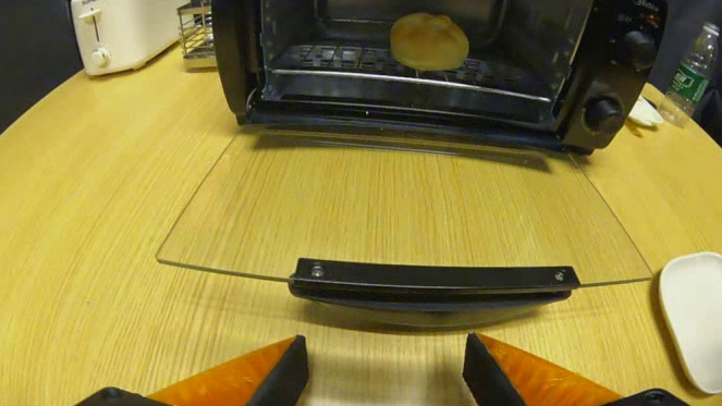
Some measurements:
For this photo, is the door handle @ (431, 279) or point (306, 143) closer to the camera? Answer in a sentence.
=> That's the door handle @ (431, 279).
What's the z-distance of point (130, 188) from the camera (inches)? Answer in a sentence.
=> I'd estimate 8.9in.
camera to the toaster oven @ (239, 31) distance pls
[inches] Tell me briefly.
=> Looks like 8.3in.
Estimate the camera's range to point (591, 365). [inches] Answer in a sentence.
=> Point (591, 365) sits about 5.4in away.
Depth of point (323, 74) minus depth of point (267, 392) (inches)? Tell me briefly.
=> By about 6.0in.
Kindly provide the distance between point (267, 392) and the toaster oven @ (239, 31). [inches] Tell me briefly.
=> Somewhere around 9.7in.
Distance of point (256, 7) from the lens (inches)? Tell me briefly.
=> 7.9in, roughly.
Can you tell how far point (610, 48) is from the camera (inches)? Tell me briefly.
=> Roughly 6.9in.
